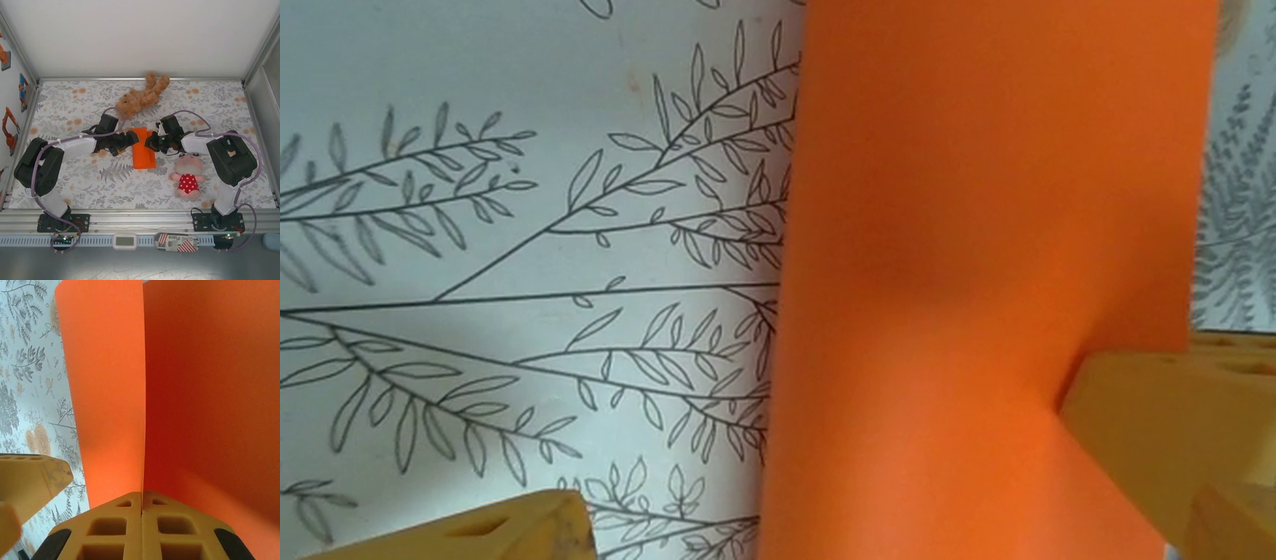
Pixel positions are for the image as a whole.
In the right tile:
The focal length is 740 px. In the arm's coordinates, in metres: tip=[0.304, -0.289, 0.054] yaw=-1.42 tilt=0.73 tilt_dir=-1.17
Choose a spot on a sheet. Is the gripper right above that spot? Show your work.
Sheet: at (977, 265)
Where the gripper would land: (719, 400)
Error right in the image ≈ 0.035 m
Error up in the image ≈ 0.023 m
Image right, in the arm's axes = (cos(yaw), sin(yaw)) = (cos(-1.42), sin(-1.42)) = (0.150, -0.989)
Image up, in the arm's axes = (-sin(yaw), cos(yaw)) = (0.989, 0.150)
Move = error right * image right + error up * image up = 0.035 * (0.150, -0.989) + 0.023 * (0.989, 0.150) = (0.028, -0.031) m
Target = tip + move = (0.304, -0.289) + (0.028, -0.031) = (0.332, -0.320) m
Length of the move = sqrt(0.028^2 + (-0.031)^2) = 0.042 m
Lined up (within 0.02 m)? 0.042 >= 0.02, so no
